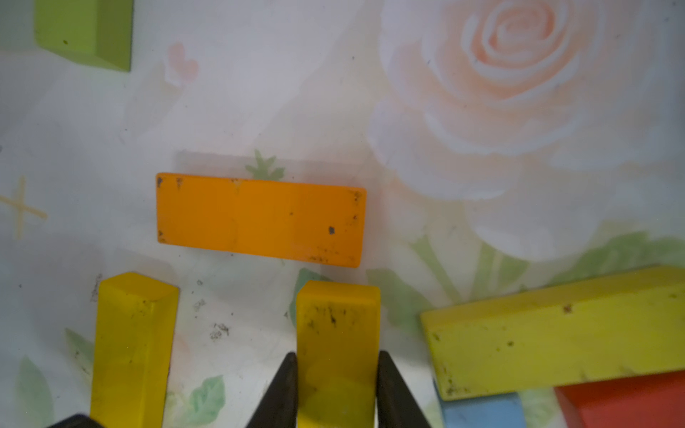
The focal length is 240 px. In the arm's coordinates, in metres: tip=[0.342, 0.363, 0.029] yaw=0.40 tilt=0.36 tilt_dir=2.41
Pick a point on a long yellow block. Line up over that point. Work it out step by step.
Long yellow block: at (132, 345)
Where the gripper would land: (338, 358)
Offset right in the image: about -0.096 m
Offset up in the image: about -0.005 m (measured in the arm's xy plane; from this camera angle, the point appears above the landing spot)
Image right, in the arm's axes = (cos(yaw), sin(yaw)) = (cos(0.40), sin(0.40)) = (0.921, 0.389)
Image up, in the arm's axes = (-sin(yaw), cos(yaw)) = (-0.389, 0.921)
Move = offset right * image right + offset up * image up = -0.096 * (0.921, 0.389) + (-0.005) * (-0.389, 0.921) = (-0.086, -0.042) m
Goal = tip + move = (0.342, 0.363) + (-0.086, -0.042) = (0.256, 0.321) m
Distance to move = sqrt((-0.086)^2 + (-0.042)^2) = 0.096 m
Lined up before moving (within 0.02 m)? 0.096 >= 0.02, so no
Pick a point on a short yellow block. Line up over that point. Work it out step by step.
Short yellow block: at (337, 325)
Where the gripper would land: (338, 358)
Offset right in the image: about 0.001 m
Offset up in the image: about 0.019 m
Image right, in the arm's axes = (cos(yaw), sin(yaw)) = (cos(0.40), sin(0.40)) = (0.921, 0.389)
Image up, in the arm's axes = (-sin(yaw), cos(yaw)) = (-0.389, 0.921)
Move = offset right * image right + offset up * image up = 0.001 * (0.921, 0.389) + 0.019 * (-0.389, 0.921) = (-0.006, 0.018) m
Goal = tip + move = (0.342, 0.363) + (-0.006, 0.018) = (0.336, 0.381) m
Distance to move = sqrt((-0.006)^2 + 0.018^2) = 0.019 m
Lined up before moving (within 0.02 m)? 0.019 < 0.02, so yes
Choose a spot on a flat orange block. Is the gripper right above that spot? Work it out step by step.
Flat orange block: at (260, 219)
Where the gripper would land: (338, 358)
Offset right in the image: about -0.032 m
Offset up in the image: about 0.052 m
Image right, in the arm's axes = (cos(yaw), sin(yaw)) = (cos(0.40), sin(0.40)) = (0.921, 0.389)
Image up, in the arm's axes = (-sin(yaw), cos(yaw)) = (-0.389, 0.921)
Move = offset right * image right + offset up * image up = -0.032 * (0.921, 0.389) + 0.052 * (-0.389, 0.921) = (-0.050, 0.035) m
Goal = tip + move = (0.342, 0.363) + (-0.050, 0.035) = (0.292, 0.398) m
Distance to move = sqrt((-0.050)^2 + 0.035^2) = 0.061 m
Lined up (within 0.02 m)? 0.061 >= 0.02, so no
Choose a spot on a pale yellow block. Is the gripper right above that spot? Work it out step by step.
Pale yellow block: at (555, 325)
Where the gripper would land: (338, 358)
Offset right in the image: about 0.076 m
Offset up in the image: about 0.019 m
Image right, in the arm's axes = (cos(yaw), sin(yaw)) = (cos(0.40), sin(0.40)) = (0.921, 0.389)
Image up, in the arm's axes = (-sin(yaw), cos(yaw)) = (-0.389, 0.921)
Move = offset right * image right + offset up * image up = 0.076 * (0.921, 0.389) + 0.019 * (-0.389, 0.921) = (0.063, 0.047) m
Goal = tip + move = (0.342, 0.363) + (0.063, 0.047) = (0.405, 0.410) m
Distance to move = sqrt(0.063^2 + 0.047^2) = 0.079 m
Lined up (within 0.02 m)? 0.079 >= 0.02, so no
